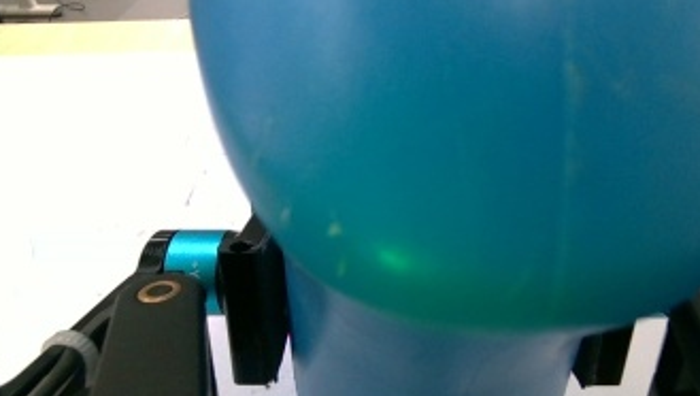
> Determine whether point (22, 128) or point (486, 369) is closer to the camera. Reply in plain English.
Checking point (22, 128) against point (486, 369), the one with less depth is point (486, 369).
> Tell me how far into the scene the bulging shoulder at (496, 126) sits, measured from the camera. Reply in plain English.
The image puts the bulging shoulder at (496, 126) at a depth of 0.051 meters.
> Taking depth into account, what's the distance between the bulging shoulder at (496, 126) and point (22, 128)? Reply in plain English.
Between the bulging shoulder at (496, 126) and point (22, 128), the distance is 0.338 meters.
> Can you tell if point (150, 7) is more than 1.8 meters away from the camera?
yes
> Depth of point (3, 56) from the viewer? Reply in plain English.
Seen from the camera, point (3, 56) lies at a depth of 0.385 meters.
> Which is nearest the camera out of point (101, 324) and point (184, 145)? Reply in plain English.
Of point (101, 324) and point (184, 145), nearest the camera position is point (101, 324).
